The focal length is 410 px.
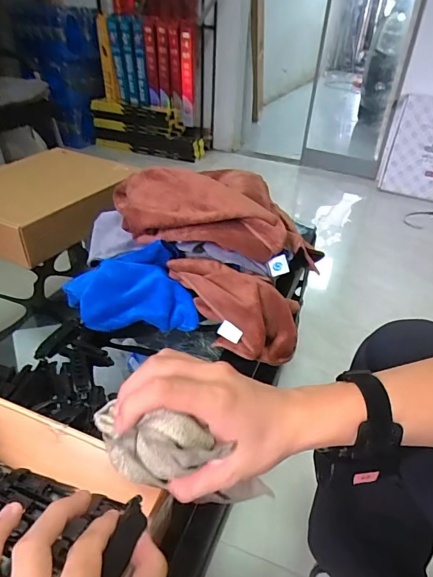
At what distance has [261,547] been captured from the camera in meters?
0.734

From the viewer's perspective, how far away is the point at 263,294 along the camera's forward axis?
595 mm

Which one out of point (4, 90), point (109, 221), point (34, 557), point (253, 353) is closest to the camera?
point (34, 557)

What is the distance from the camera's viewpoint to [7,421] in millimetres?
392

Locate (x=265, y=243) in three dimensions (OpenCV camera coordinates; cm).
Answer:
(8.0, -7.1, 65.1)

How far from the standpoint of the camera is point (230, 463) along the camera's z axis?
27.4 centimetres

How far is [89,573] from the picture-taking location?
21.2 centimetres

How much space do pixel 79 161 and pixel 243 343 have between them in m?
0.768

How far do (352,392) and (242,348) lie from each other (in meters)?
0.277

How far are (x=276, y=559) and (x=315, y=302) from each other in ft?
3.366

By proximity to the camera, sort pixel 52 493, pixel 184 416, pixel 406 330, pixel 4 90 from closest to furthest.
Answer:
1. pixel 184 416
2. pixel 52 493
3. pixel 406 330
4. pixel 4 90

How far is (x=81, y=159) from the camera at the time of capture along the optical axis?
110.3cm

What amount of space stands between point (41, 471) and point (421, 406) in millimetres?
376

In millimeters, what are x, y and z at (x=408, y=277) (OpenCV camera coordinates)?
(885, -50, 1837)

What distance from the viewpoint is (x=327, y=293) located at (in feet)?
5.344

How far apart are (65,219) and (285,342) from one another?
0.536m

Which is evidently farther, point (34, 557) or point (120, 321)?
point (120, 321)

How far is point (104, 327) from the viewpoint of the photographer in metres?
0.597

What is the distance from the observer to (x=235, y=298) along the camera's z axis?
58.8cm

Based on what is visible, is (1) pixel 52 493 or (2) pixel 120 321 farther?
(2) pixel 120 321

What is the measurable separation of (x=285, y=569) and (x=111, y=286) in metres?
0.601

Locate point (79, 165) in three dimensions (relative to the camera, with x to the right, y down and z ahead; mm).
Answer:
(-352, -317, 1085)

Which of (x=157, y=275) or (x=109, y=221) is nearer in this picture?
(x=157, y=275)
